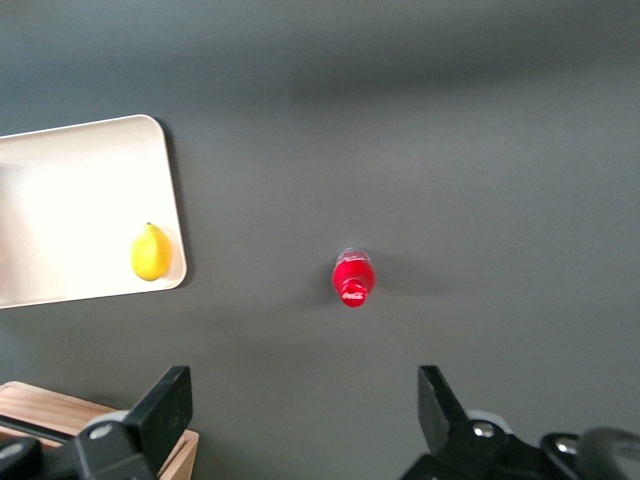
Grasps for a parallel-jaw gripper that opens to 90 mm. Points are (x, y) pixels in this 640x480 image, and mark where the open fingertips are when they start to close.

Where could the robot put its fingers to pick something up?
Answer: [[127, 256], [182, 268]]

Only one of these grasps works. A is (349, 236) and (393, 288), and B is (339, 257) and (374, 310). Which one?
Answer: B

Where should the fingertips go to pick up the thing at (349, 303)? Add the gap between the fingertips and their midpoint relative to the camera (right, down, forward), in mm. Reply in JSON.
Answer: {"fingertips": [[326, 282], [376, 282]], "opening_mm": 54, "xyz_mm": [29, 46, 423]}

